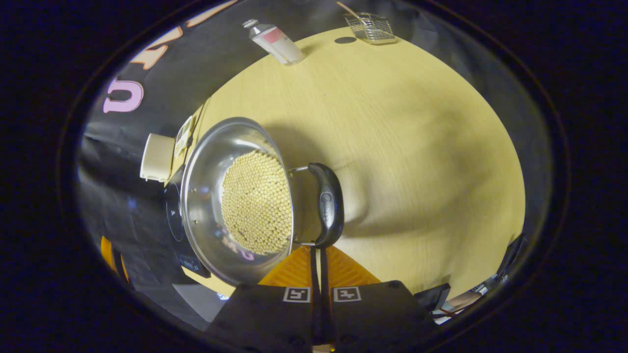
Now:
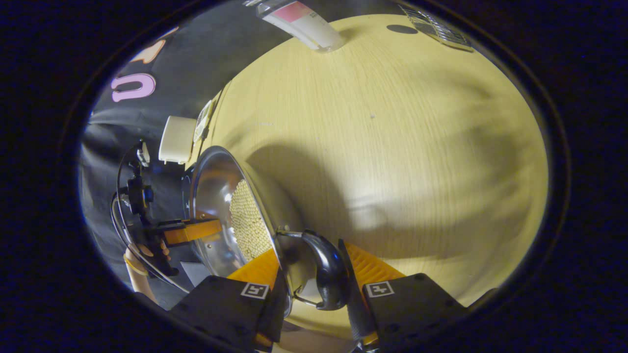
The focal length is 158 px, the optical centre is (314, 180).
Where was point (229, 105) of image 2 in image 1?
[212, 117]
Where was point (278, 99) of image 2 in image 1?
[260, 100]
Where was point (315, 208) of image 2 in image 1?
[299, 155]
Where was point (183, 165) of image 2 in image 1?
[163, 183]
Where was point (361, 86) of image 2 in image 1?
[318, 82]
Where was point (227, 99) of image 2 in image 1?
[210, 111]
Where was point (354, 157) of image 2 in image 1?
[319, 117]
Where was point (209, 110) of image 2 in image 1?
[190, 125]
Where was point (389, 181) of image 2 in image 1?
[344, 122]
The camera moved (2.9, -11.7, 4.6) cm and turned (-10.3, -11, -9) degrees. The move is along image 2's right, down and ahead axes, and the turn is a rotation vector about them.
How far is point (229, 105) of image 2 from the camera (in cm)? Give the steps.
Match in image 1: (212, 117)
Lens distortion: too large to triangulate
Depth ≈ 34.9 cm
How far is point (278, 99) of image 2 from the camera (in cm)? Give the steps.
Match in image 1: (260, 100)
Lens distortion: too large to triangulate
Depth ≈ 22.3 cm
